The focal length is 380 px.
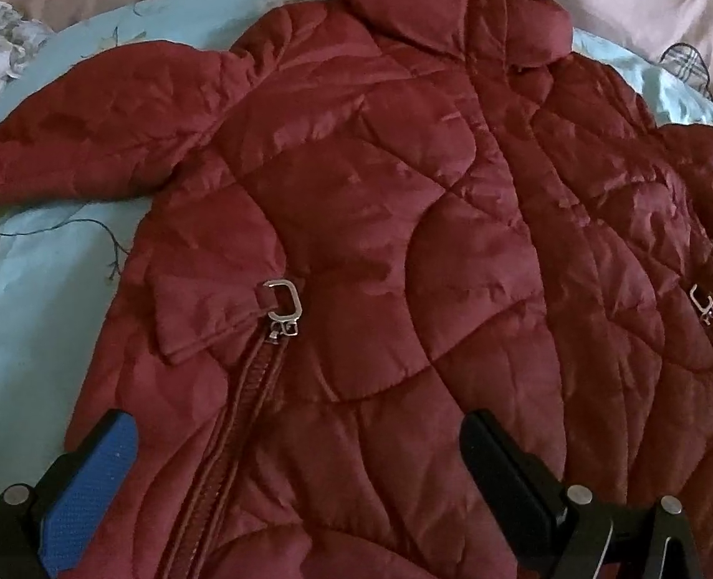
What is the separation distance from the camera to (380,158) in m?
0.220

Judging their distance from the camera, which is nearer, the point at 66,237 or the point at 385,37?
the point at 66,237

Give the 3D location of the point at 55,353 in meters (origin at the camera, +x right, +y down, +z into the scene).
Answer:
(-0.177, 0.038, 0.176)

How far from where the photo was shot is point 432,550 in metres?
0.134

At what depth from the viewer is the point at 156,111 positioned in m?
0.215

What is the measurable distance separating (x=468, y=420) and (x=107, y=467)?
0.100 metres

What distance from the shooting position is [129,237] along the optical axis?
8.80 inches

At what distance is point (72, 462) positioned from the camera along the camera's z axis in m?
0.066

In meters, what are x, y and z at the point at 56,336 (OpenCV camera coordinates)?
(-0.181, 0.028, 0.181)

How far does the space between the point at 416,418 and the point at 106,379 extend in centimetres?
13.7

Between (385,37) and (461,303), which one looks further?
(385,37)

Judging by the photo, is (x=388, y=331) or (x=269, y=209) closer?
(x=388, y=331)

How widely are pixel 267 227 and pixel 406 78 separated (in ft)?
0.584

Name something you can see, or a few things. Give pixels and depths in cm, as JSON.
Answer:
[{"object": "red jacket", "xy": [378, 266], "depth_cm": 19.1}]

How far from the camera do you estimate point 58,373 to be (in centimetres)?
17.0

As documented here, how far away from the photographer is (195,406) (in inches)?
5.98

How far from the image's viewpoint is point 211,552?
119 millimetres

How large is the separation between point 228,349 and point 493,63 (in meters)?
0.347
